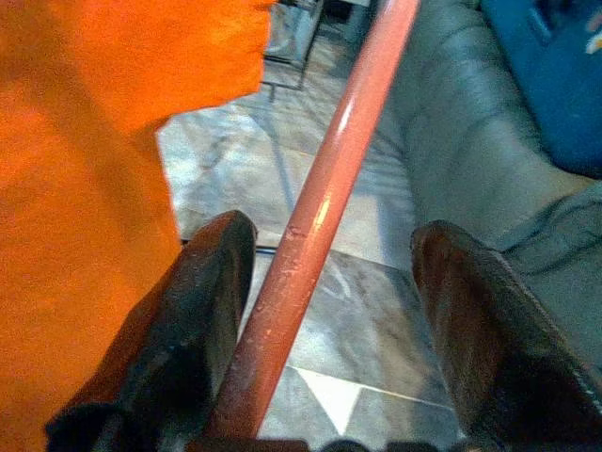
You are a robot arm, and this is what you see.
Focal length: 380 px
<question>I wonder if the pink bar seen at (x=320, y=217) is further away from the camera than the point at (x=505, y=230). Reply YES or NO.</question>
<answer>NO</answer>
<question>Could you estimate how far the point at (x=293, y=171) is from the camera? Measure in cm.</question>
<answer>Close to 104.1 centimeters.</answer>
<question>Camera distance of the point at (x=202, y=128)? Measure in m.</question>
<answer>The camera is 1.058 meters from the point at (x=202, y=128).</answer>
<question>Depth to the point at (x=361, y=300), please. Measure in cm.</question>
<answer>It's 87.8 centimeters away.</answer>
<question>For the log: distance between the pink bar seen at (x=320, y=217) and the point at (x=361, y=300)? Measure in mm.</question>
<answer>Straight line: 812 millimeters.</answer>
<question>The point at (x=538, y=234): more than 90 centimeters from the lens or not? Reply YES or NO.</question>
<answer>NO</answer>
